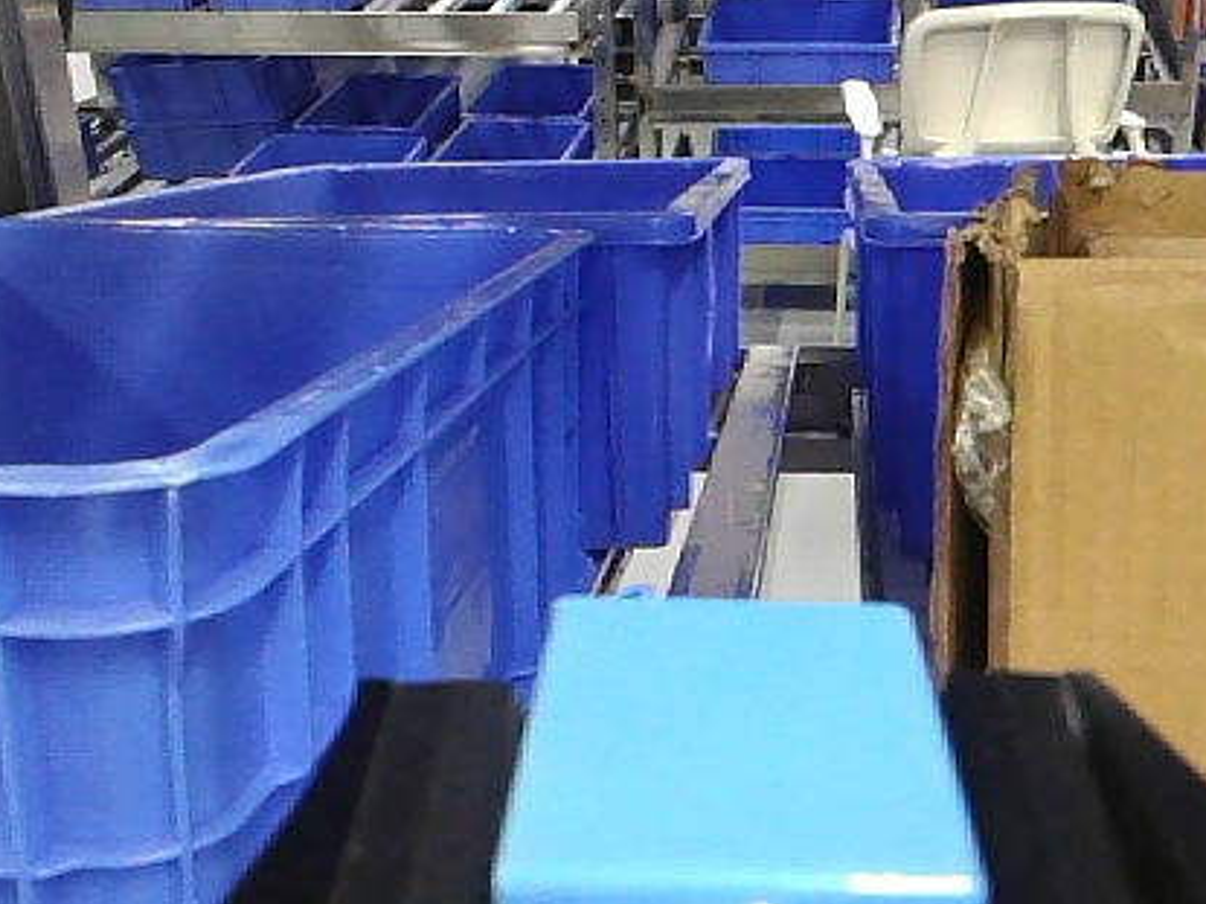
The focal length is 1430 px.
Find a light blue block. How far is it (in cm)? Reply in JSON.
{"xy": [742, 882], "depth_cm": 8.6}
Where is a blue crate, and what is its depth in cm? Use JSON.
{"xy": [129, 483], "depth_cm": 25.7}
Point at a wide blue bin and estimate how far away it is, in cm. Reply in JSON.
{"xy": [658, 219], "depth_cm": 66.8}
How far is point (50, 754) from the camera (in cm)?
27.4
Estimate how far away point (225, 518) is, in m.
0.28
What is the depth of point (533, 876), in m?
0.09
